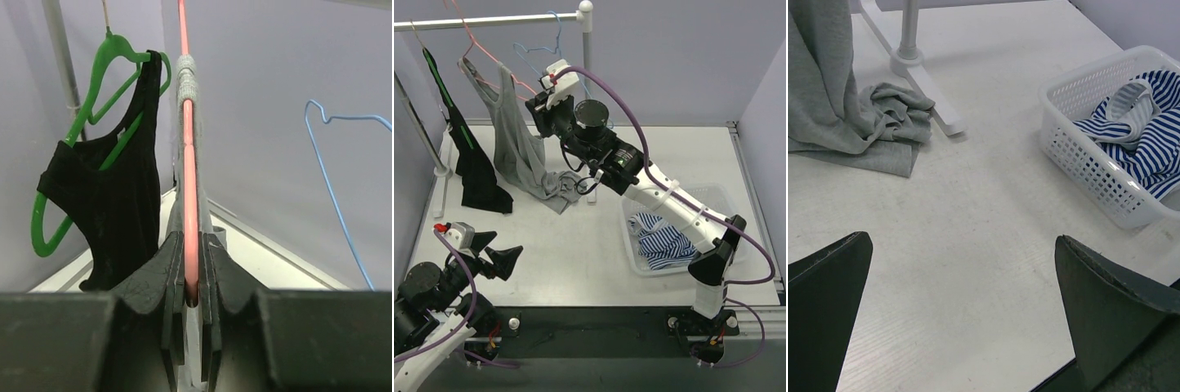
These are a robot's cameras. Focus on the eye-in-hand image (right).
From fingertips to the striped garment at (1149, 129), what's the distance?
The striped garment at (1149, 129) is 42.5 centimetres away.
